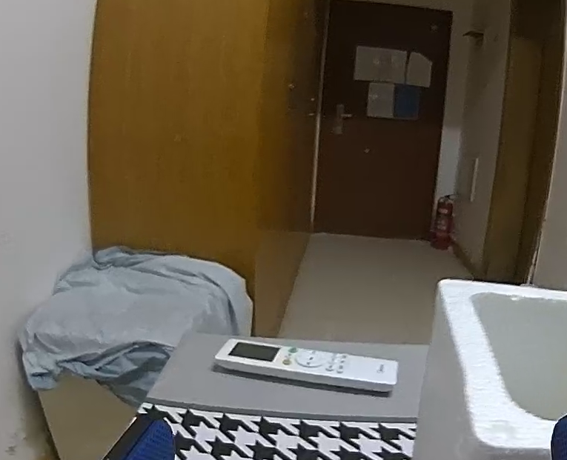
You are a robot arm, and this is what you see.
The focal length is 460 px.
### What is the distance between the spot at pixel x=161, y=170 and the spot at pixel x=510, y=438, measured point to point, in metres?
The real-world distance between the spot at pixel x=161, y=170 and the spot at pixel x=510, y=438 is approximately 1.39 meters.

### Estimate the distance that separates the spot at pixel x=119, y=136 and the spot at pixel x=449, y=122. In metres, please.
The Euclidean distance from the spot at pixel x=119, y=136 to the spot at pixel x=449, y=122 measures 3.00 meters.

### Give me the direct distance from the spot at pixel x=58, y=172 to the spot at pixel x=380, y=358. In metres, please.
From the spot at pixel x=58, y=172 to the spot at pixel x=380, y=358 it is 1.17 meters.

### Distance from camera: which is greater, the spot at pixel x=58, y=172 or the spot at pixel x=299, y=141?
Measured from the camera, the farther of the spot at pixel x=58, y=172 and the spot at pixel x=299, y=141 is the spot at pixel x=299, y=141.

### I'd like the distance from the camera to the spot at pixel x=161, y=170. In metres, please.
The spot at pixel x=161, y=170 is at a depth of 1.41 meters.

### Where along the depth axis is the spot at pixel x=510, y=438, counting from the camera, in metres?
The camera is separated from the spot at pixel x=510, y=438 by 0.13 meters.

